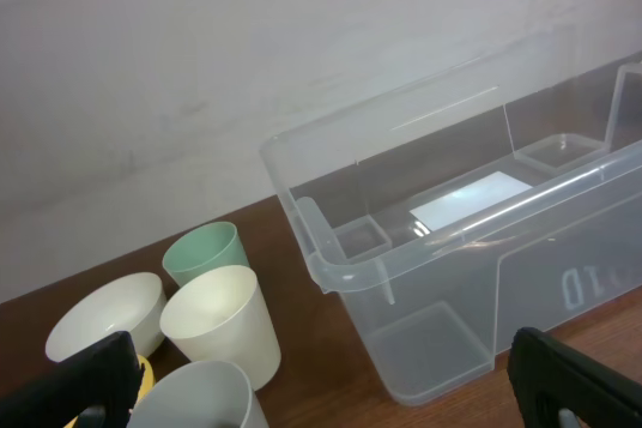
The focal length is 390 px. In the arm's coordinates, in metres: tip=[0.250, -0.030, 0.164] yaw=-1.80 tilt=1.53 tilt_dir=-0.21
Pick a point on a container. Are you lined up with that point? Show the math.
Container: pixel (546, 196)
Going straight down, the gripper lands: below the image
Offset right in the image ≈ 0.101 m
Offset up in the image ≈ 0.106 m
Image right, in the arm's axes = (cos(yaw), sin(yaw)) = (cos(-1.80), sin(-1.80)) = (-0.227, -0.974)
Image up, in the arm's axes = (-sin(yaw), cos(yaw)) = (0.974, -0.227)
Move = offset right · image right + offset up · image up = 0.101 · (-0.227, -0.974) + 0.106 · (0.974, -0.227) = (0.080, -0.122) m
New position = tip + move = (0.250, -0.030) + (0.080, -0.122) = (0.330, -0.152) m
Length of the move = √(0.080² + (-0.122)²) = 0.146 m
Lined up (within 0.02 m)? 0.146 ≥ 0.02, so no
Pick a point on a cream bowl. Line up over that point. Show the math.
Cream bowl: pixel (123, 307)
Going straight down, the gripper lands: below the image
Offset right in the image ≈ -0.291 m
Offset up in the image ≈ 0.267 m
Image right, in the arm's axes = (cos(yaw), sin(yaw)) = (cos(-1.80), sin(-1.80)) = (-0.227, -0.974)
Image up, in the arm's axes = (-sin(yaw), cos(yaw)) = (0.974, -0.227)
Move = offset right · image right + offset up · image up = -0.291 · (-0.227, -0.974) + 0.267 · (0.974, -0.227) = (0.326, 0.223) m
New position = tip + move = (0.250, -0.030) + (0.326, 0.223) = (0.576, 0.193) m
Length of the move = √(0.326² + 0.223²) = 0.395 m
Lined up before the move (within 0.02 m)? 0.395 ≥ 0.02, so no
